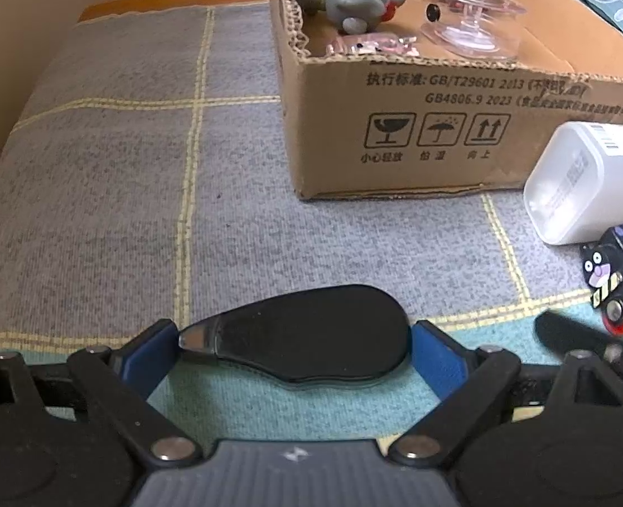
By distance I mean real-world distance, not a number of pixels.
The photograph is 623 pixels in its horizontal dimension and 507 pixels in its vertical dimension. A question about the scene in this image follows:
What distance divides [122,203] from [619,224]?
25.7 cm

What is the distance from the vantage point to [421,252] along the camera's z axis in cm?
18.7

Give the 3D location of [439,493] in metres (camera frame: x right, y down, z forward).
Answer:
(0.018, 0.034, 0.050)

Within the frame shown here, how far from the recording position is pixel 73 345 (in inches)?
5.75

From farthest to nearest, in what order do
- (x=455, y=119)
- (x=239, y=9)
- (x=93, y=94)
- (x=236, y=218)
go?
(x=239, y=9)
(x=93, y=94)
(x=236, y=218)
(x=455, y=119)

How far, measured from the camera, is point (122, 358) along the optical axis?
107 mm

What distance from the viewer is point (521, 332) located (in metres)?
0.167

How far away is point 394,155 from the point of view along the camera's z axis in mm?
177

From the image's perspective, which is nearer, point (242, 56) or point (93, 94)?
point (93, 94)

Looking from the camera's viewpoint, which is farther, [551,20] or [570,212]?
[551,20]

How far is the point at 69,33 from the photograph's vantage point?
0.282m

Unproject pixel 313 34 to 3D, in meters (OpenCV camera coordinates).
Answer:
(0.003, -0.149, 0.258)

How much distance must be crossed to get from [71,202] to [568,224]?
0.246m

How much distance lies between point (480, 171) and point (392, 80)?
0.261 ft

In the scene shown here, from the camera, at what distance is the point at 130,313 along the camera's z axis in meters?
0.158

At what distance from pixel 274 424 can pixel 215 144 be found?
14.6 centimetres

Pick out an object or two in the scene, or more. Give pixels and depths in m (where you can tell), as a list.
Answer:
- bed blanket (121, 164): 0.200 m
- clear lidded dish (473, 17)
- flat black oval case (305, 340): 0.146 m
- white plastic container (601, 186): 0.150 m

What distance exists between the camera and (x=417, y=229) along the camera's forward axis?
0.194 metres
